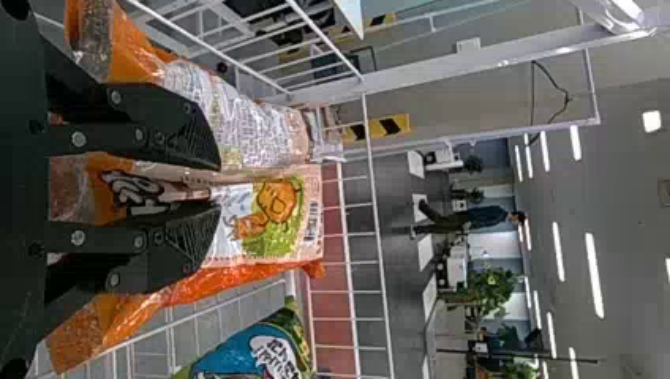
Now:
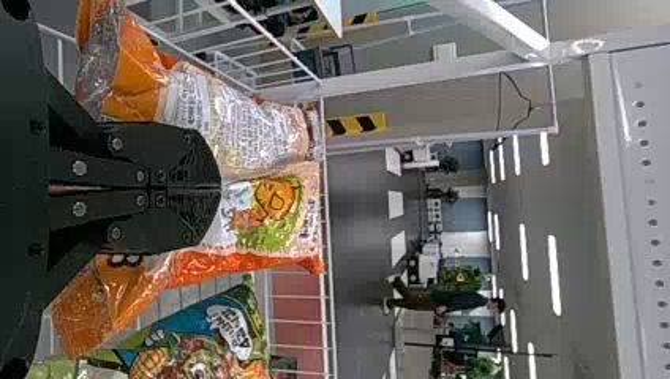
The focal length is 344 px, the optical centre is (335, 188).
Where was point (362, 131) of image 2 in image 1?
[386, 135]
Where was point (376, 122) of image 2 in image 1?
[400, 124]
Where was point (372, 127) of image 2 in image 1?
[396, 129]
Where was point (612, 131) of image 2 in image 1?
out of view
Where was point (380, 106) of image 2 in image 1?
[403, 107]
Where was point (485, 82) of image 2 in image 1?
[515, 76]
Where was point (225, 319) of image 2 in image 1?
[271, 353]
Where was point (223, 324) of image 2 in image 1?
[270, 359]
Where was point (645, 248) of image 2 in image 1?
out of view
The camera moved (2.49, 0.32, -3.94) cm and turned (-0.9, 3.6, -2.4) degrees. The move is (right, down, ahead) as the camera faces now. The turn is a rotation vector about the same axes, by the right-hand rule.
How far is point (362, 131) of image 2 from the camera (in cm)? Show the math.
In image 1: (386, 135)
Lens distortion: small
Without the rotation = (386, 135) rotated by (0.9, -3.6, 2.4) degrees = (366, 132)
Shift in x = 366 - 362 = 4 px, too small to triangulate
Depth by eye ≈ 208.8 cm
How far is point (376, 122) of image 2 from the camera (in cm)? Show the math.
In image 1: (400, 124)
Lens distortion: small
Without the rotation = (400, 124) rotated by (0.9, -3.6, 2.4) degrees = (381, 121)
Shift in x = 381 - 376 = 5 px, too small to triangulate
Depth by eye ≈ 198.4 cm
